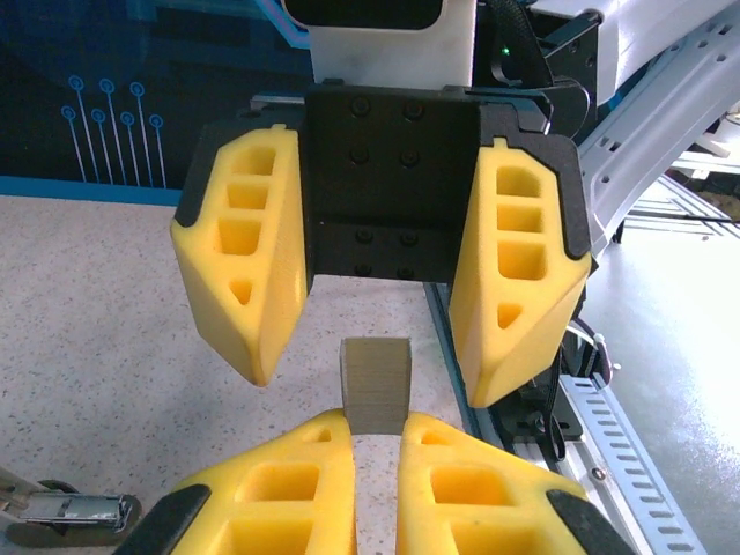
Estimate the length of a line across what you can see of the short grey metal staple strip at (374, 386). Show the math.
Real size ≈ 1.3 cm
Opposite edges: (341, 386), (409, 386)
Size in pixels = 409 - 341 = 68 px
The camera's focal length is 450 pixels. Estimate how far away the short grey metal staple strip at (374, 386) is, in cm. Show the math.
Depth = focal length * real size / size in pixels = 450 * 1.3 / 68 = 8.6 cm
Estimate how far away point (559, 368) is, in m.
0.394
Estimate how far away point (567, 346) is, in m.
0.451
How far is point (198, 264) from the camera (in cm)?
9.5
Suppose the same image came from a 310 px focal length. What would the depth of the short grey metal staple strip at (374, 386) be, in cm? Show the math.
Depth = focal length * real size / size in pixels = 310 * 1.3 / 68 = 5.9 cm
